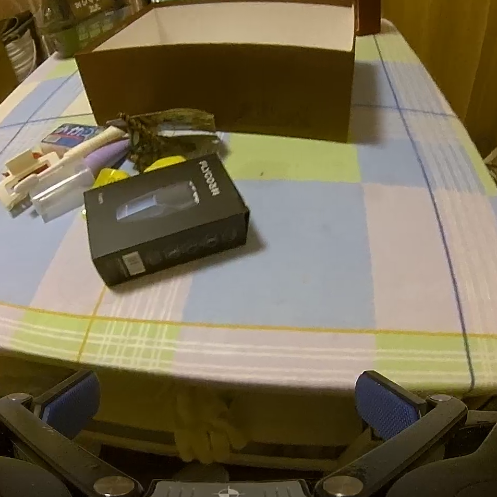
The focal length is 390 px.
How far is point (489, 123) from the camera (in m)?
0.869
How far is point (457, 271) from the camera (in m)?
0.295
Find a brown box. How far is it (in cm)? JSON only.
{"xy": [265, 63], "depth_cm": 36.4}
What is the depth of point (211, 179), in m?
0.326
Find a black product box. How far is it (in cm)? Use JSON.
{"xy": [152, 221], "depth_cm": 30.4}
